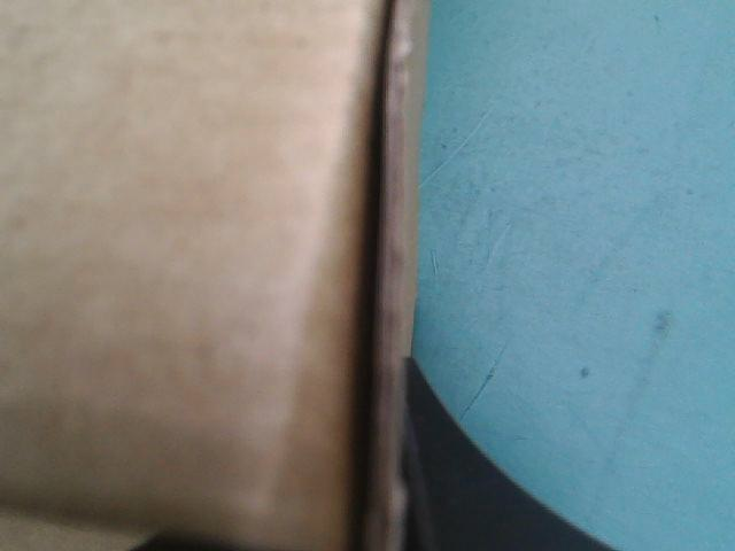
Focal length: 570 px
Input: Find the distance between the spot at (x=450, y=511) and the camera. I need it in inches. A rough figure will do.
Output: 3 inches.
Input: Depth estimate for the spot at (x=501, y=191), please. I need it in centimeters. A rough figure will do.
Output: 26 centimeters.
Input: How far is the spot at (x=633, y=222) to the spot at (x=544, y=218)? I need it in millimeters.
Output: 37 millimeters.
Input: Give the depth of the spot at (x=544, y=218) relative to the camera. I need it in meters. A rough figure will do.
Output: 0.25 meters.
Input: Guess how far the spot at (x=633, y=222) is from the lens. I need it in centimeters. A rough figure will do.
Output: 25 centimeters.
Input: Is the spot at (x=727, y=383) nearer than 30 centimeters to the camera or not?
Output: Yep.
